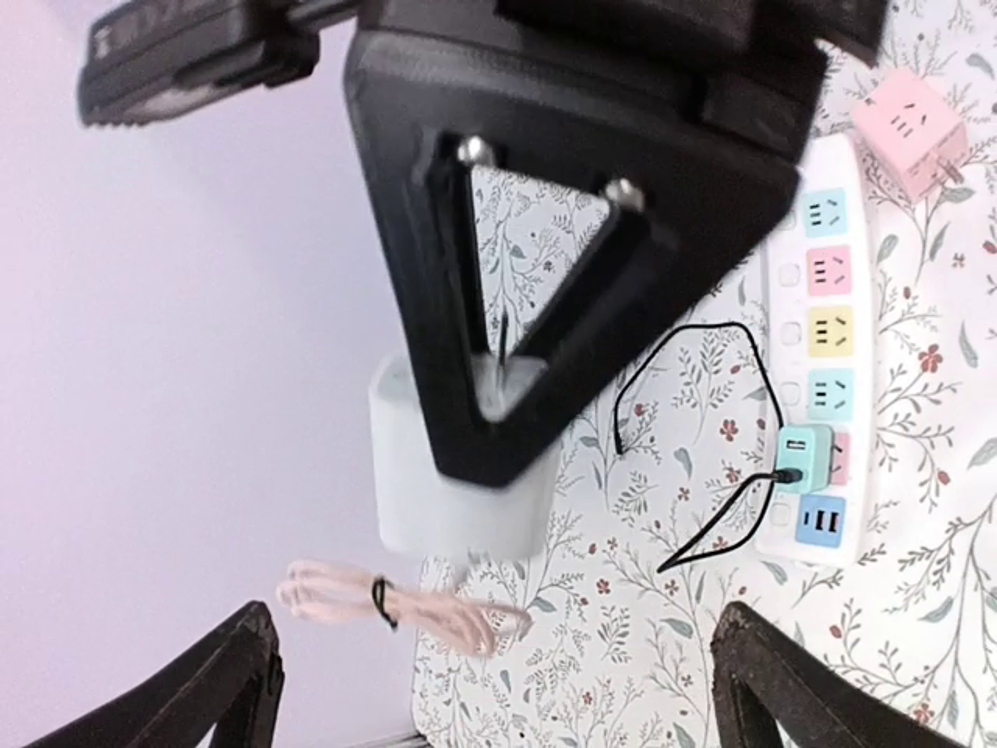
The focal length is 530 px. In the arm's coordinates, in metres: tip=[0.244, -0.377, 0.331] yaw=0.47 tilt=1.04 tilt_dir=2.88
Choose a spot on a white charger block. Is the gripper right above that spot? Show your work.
White charger block: pixel (430, 513)
Where the gripper would land: (864, 502)
Error right in the picture ~ -0.022 m
Error up in the picture ~ 0.023 m, after correcting for the viewing angle (in raw pixels, the point is below the landing spot)
Picture right, in the arm's axes = (cos(yaw), sin(yaw)) = (cos(0.47), sin(0.47)) = (0.892, 0.453)
Picture up, in the arm's axes = (-sin(yaw), cos(yaw)) = (-0.453, 0.892)
Move = error right * picture right + error up * picture up = -0.022 * (0.892, 0.453) + 0.023 * (-0.453, 0.892) = (-0.030, 0.011) m
Target = tip + move = (0.244, -0.377) + (-0.030, 0.011) = (0.214, -0.366) m
Length of the move = sqrt((-0.030)**2 + 0.011**2) = 0.032 m
Lined up (within 0.02 m)? 0.032 >= 0.02, so no
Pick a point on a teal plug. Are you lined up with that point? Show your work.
Teal plug: pixel (804, 444)
Where the gripper would land: (864, 502)
Error right in the picture ~ -0.026 m
Error up in the picture ~ 0.039 m
Picture right, in the arm's axes = (cos(yaw), sin(yaw)) = (cos(0.47), sin(0.47)) = (0.892, 0.453)
Picture up, in the arm's axes = (-sin(yaw), cos(yaw)) = (-0.453, 0.892)
Move = error right * picture right + error up * picture up = -0.026 * (0.892, 0.453) + 0.039 * (-0.453, 0.892) = (-0.041, 0.023) m
Target = tip + move = (0.244, -0.377) + (-0.041, 0.023) = (0.203, -0.354) m
Length of the move = sqrt((-0.041)**2 + 0.023**2) = 0.047 m
Lined up (within 0.02 m)? 0.047 >= 0.02, so no
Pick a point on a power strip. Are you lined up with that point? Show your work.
Power strip: pixel (818, 253)
Where the gripper would land: (864, 502)
Error right in the picture ~ -0.015 m
Error up in the picture ~ 0.169 m
Picture right, in the arm's axes = (cos(yaw), sin(yaw)) = (cos(0.47), sin(0.47)) = (0.892, 0.453)
Picture up, in the arm's axes = (-sin(yaw), cos(yaw)) = (-0.453, 0.892)
Move = error right * picture right + error up * picture up = -0.015 * (0.892, 0.453) + 0.169 * (-0.453, 0.892) = (-0.090, 0.144) m
Target = tip + move = (0.244, -0.377) + (-0.090, 0.144) = (0.154, -0.233) m
Length of the move = sqrt((-0.090)**2 + 0.144**2) = 0.170 m
Lined up (within 0.02 m)? 0.170 >= 0.02, so no
